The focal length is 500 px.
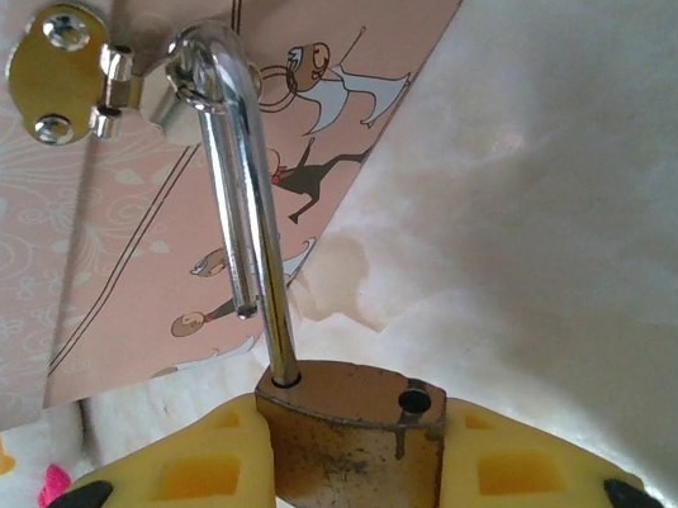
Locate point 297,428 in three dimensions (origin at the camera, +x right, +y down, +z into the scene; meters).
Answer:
(-0.007, 0.028, 0.079)

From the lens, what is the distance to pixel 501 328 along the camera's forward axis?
0.357 feet

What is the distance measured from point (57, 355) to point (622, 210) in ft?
0.46

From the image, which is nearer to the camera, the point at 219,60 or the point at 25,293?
the point at 219,60

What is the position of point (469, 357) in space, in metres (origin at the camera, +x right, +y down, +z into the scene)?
(0.030, 0.024, 0.116)

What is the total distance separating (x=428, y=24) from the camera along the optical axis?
0.10m

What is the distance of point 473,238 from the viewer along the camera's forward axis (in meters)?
0.11

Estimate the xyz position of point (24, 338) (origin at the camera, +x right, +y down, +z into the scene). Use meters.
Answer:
(-0.078, 0.021, 0.123)

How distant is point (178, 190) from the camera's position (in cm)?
10.7

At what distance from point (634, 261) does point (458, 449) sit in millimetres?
46

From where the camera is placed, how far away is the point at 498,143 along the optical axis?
0.10 meters

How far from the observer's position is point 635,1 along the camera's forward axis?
0.08m

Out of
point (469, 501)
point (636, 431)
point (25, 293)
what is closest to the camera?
point (469, 501)

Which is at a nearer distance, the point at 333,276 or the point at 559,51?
the point at 559,51

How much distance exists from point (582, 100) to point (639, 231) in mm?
26

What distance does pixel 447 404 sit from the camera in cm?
8.7

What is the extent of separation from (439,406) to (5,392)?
125 mm

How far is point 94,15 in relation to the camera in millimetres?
70

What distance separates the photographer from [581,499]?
6.1 centimetres

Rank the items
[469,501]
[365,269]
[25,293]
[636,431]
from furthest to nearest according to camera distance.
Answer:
[365,269] > [25,293] > [636,431] > [469,501]

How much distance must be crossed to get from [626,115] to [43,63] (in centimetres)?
9.4

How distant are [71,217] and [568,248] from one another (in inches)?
3.86
